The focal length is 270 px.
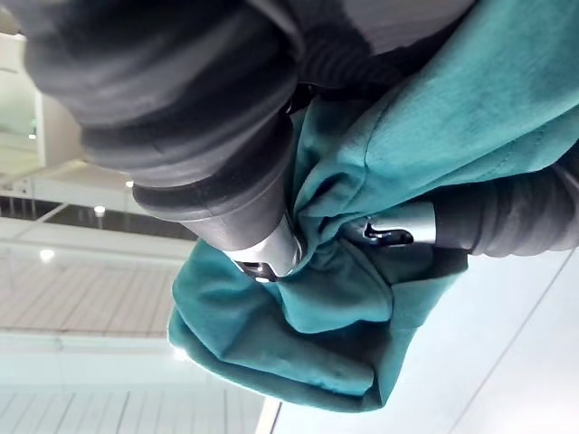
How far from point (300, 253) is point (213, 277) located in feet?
0.127

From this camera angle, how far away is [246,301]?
0.113m

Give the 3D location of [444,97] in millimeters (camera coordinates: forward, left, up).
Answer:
(62, -37, 29)

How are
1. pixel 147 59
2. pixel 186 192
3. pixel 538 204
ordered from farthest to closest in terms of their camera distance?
pixel 538 204, pixel 186 192, pixel 147 59

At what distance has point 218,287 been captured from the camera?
0.109 metres

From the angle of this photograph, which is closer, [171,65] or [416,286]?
[171,65]

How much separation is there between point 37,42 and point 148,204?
0.032 meters

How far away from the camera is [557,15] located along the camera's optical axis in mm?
61

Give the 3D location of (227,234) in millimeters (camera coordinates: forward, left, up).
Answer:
(68, 13, -2)

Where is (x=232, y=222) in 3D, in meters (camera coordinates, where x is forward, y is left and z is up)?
(0.066, 0.012, 0.001)

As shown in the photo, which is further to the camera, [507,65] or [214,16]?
[507,65]

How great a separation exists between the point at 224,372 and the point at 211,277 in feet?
0.134

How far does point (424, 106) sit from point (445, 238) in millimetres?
69

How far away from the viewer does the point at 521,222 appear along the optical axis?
0.107m

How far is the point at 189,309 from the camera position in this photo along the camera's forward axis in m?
0.110

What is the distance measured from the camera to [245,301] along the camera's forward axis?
0.371 ft

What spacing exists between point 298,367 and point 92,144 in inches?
4.11

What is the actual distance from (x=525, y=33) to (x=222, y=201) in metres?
0.083

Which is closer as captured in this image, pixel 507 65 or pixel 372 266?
pixel 507 65

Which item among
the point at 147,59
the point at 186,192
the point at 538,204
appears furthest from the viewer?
the point at 538,204

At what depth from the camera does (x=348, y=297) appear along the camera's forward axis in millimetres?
108

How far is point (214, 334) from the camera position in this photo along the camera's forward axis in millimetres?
112

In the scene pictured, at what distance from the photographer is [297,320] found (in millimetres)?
108
